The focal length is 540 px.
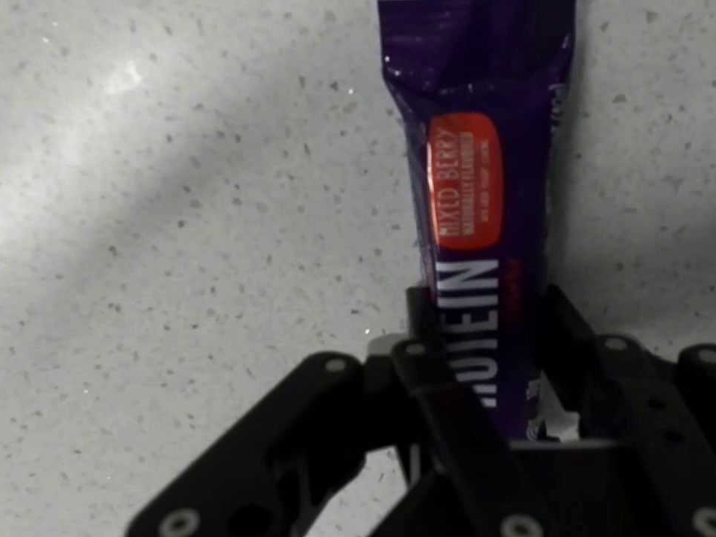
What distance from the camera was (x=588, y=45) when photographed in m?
0.14

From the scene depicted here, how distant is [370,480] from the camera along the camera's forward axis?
0.20 metres

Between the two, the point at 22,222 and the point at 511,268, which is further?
the point at 22,222

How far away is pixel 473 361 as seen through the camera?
0.15 m

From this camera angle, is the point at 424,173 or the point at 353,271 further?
the point at 353,271

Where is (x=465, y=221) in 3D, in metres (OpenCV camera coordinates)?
(0.027, -0.012, 0.137)

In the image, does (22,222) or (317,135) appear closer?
(317,135)

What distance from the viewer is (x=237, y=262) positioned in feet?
0.57

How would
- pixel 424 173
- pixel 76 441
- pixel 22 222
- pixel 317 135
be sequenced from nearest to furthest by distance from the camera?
pixel 424 173, pixel 317 135, pixel 22 222, pixel 76 441

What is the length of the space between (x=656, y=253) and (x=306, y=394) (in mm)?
114

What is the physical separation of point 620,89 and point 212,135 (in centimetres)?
11.5

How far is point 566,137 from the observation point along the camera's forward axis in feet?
0.49

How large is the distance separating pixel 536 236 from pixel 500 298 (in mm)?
19

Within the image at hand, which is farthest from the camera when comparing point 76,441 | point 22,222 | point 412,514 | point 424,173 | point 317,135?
point 76,441

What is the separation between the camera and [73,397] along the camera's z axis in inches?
7.93

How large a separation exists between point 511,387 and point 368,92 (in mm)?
93

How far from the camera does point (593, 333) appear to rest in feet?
0.43

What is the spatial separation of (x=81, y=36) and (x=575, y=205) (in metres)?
0.15

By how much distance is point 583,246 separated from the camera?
0.16 meters

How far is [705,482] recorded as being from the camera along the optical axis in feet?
0.24

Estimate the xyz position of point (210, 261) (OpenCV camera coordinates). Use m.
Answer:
(-0.047, -0.002, 0.175)

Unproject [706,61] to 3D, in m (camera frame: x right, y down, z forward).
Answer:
(0.091, -0.054, 0.138)

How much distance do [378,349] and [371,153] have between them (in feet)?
0.19
